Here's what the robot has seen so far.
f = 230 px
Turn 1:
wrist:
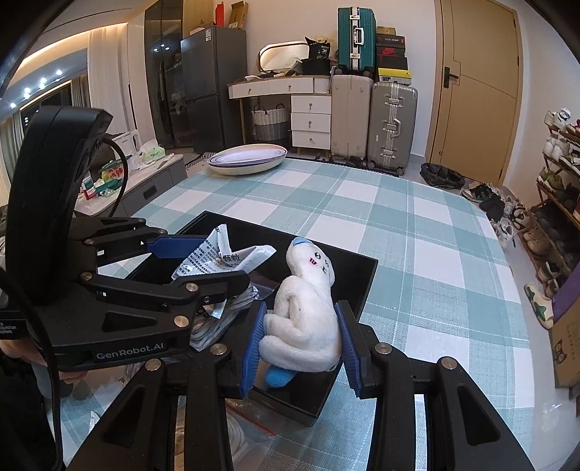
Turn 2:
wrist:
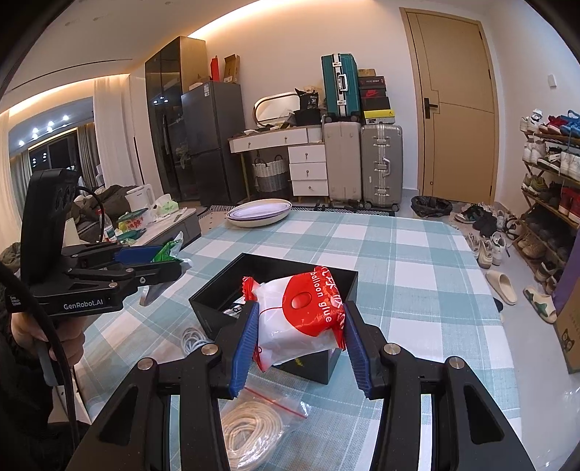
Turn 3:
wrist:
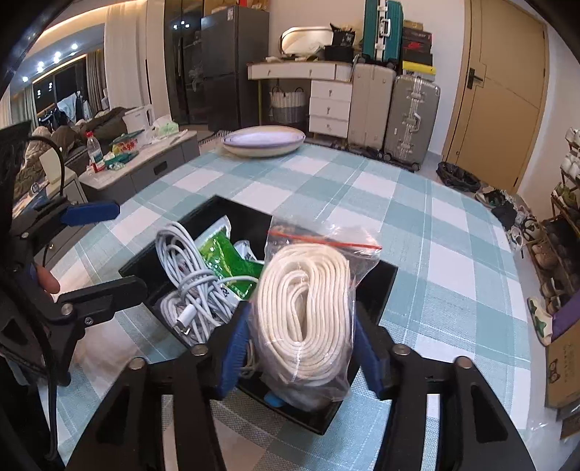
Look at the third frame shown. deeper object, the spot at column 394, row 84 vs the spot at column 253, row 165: spot at column 394, row 84
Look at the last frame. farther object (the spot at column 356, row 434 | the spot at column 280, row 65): spot at column 280, row 65
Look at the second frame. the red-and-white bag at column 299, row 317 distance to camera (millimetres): 111
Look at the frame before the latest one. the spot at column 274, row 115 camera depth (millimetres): 2220
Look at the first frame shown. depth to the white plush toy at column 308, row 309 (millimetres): 100
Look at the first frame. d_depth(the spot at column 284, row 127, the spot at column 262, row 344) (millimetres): 1818
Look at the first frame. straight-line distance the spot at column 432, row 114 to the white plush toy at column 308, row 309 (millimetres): 2267
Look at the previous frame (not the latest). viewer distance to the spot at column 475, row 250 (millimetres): 977
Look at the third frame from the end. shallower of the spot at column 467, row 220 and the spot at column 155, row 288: spot at column 155, row 288
